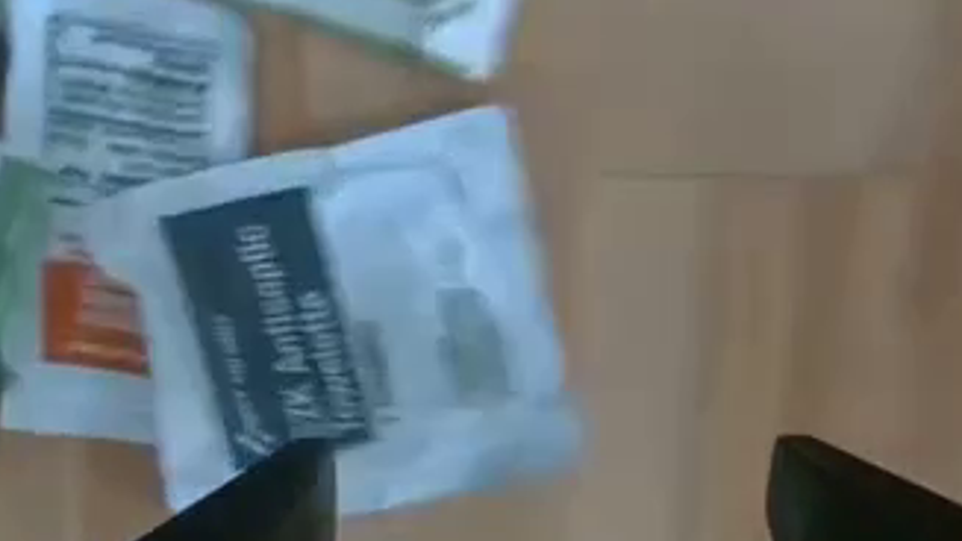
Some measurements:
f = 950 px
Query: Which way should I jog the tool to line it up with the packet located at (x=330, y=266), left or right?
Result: The answer is left.
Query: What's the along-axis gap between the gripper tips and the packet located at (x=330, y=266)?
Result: Looks like 2.5 centimeters.
